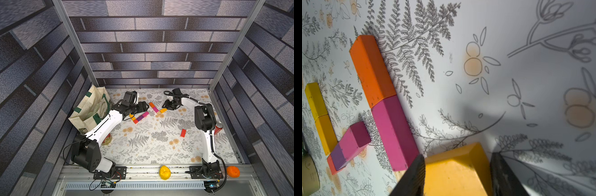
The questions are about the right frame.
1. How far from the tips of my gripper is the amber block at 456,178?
1.2 cm
